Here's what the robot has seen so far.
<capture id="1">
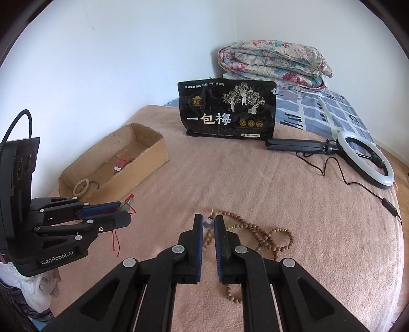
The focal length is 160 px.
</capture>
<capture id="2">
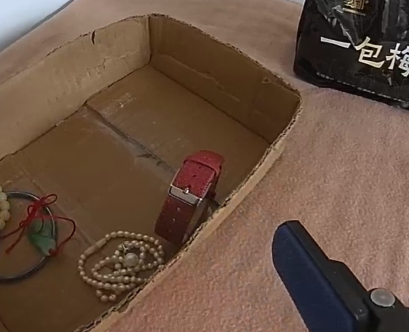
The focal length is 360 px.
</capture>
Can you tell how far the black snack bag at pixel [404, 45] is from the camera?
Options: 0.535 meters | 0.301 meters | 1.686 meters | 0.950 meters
0.301 meters

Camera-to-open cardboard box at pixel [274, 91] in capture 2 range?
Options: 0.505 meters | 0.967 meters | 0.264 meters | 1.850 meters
0.264 meters

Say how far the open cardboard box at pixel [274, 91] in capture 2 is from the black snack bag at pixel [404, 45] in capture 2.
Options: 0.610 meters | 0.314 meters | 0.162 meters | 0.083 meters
0.162 meters

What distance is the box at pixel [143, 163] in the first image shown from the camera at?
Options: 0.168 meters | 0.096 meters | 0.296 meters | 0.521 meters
0.296 meters

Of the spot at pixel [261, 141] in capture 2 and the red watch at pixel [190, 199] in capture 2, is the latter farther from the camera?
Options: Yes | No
No

